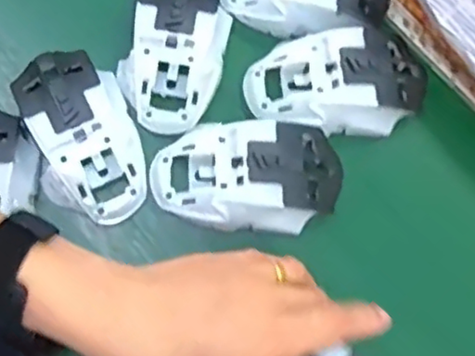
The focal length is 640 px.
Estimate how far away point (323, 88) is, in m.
0.401
